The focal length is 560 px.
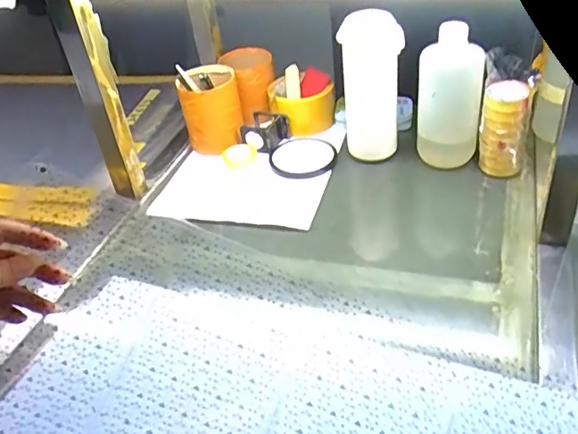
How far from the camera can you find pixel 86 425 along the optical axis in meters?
0.42

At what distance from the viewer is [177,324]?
0.45 meters

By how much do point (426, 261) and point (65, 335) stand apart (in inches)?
20.84

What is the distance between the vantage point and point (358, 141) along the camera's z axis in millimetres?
737

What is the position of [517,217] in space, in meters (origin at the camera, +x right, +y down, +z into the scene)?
(0.252, 0.000, 0.618)

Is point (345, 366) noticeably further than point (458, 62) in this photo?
No

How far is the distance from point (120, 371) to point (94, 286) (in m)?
0.07

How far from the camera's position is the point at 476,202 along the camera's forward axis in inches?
29.40

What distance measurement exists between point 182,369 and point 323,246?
0.815 ft

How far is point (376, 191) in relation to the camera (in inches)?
29.15

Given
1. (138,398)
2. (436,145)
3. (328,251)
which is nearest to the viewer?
(138,398)

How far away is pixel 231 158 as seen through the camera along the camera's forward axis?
2.539ft

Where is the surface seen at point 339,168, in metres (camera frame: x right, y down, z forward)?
(0.067, -0.065, 0.747)

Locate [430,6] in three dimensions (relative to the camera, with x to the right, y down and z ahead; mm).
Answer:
(161, -239, 638)

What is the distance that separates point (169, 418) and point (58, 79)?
2.562 ft

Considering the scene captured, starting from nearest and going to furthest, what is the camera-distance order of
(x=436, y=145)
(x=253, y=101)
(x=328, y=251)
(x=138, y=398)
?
(x=138, y=398)
(x=328, y=251)
(x=436, y=145)
(x=253, y=101)

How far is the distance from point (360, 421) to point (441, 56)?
42.9cm

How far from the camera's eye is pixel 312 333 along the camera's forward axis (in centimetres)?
44.3

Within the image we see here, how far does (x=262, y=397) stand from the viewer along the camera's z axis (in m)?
0.42

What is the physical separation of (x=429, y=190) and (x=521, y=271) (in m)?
0.21

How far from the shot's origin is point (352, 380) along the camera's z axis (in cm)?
42.7

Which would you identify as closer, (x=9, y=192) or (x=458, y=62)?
(x=458, y=62)
